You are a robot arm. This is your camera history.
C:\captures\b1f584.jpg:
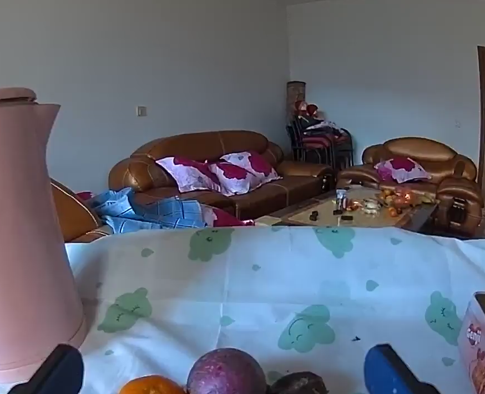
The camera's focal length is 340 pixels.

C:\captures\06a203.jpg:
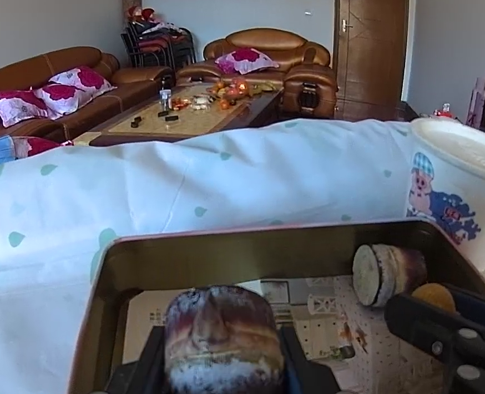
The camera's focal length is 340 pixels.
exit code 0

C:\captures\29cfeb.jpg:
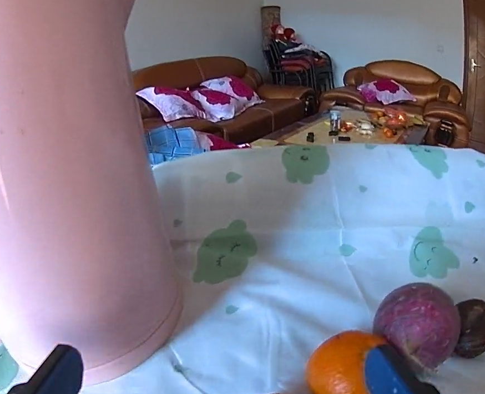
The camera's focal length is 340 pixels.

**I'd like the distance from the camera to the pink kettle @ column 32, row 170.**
Roughly 0.12 m from the viewpoint.

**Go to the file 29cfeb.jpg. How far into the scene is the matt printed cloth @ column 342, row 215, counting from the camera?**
0.28 m.

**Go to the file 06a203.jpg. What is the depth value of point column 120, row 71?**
Looks like 3.15 m.

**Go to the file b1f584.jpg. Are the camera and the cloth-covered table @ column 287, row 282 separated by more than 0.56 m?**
No.

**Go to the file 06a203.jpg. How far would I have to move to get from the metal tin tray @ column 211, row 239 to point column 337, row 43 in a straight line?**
Somewhere around 4.20 m.

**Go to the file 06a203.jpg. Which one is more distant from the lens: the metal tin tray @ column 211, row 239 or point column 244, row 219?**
I think point column 244, row 219.

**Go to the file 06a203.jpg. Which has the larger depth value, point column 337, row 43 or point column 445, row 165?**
Point column 337, row 43, I'd say.

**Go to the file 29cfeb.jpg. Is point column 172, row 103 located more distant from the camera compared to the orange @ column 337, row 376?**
Yes.

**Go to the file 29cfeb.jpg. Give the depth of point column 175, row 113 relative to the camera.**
Roughly 2.21 m from the viewpoint.

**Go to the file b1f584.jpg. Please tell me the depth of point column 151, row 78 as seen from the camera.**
I'd estimate 2.86 m.

